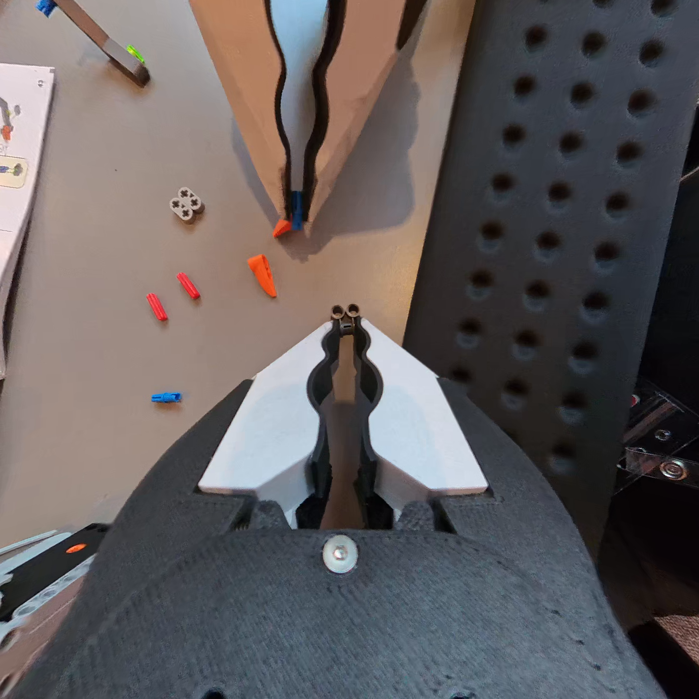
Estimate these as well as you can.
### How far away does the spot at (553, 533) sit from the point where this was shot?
~5.6 centimeters.

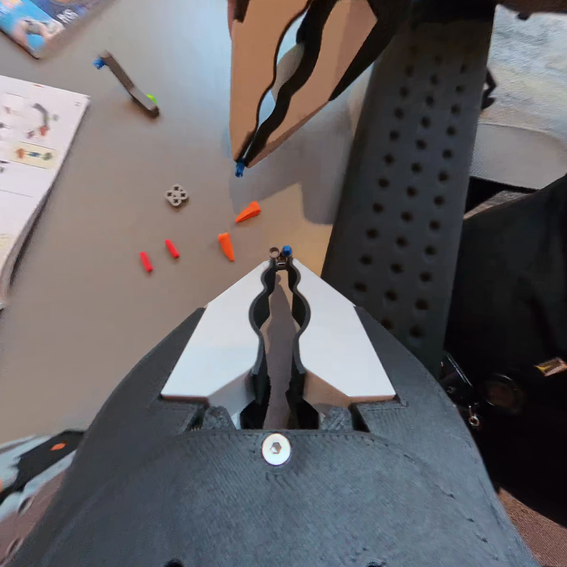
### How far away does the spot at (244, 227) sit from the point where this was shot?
~19.9 centimeters.

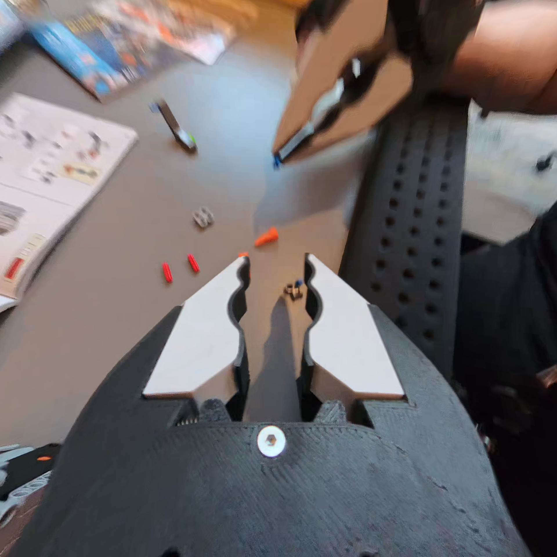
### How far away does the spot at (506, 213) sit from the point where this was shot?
~38.8 centimeters.

